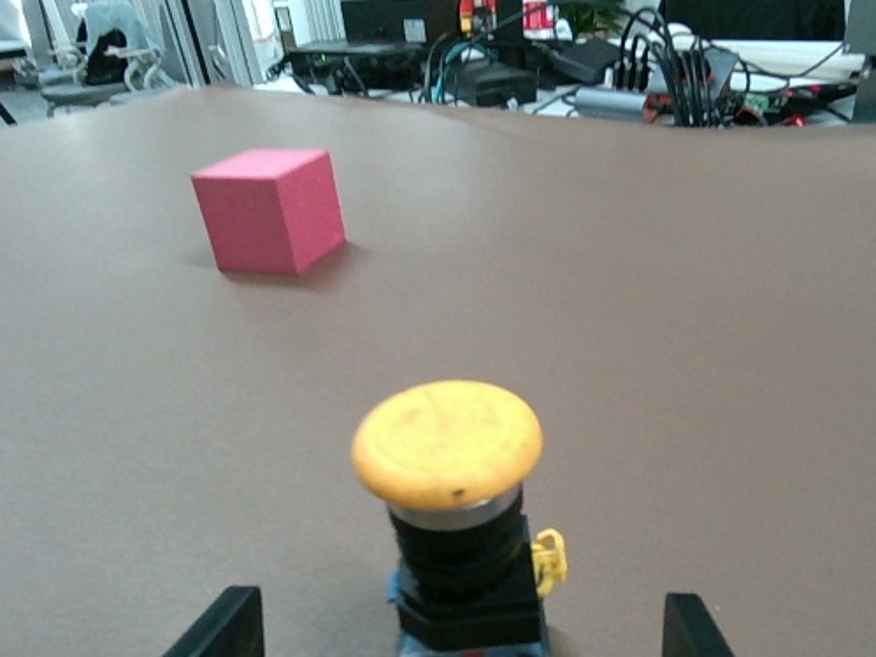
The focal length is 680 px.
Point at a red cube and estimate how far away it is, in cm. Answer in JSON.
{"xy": [265, 199], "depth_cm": 38.6}
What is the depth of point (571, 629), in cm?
18.3
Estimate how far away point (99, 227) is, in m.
0.524
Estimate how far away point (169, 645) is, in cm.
18.9
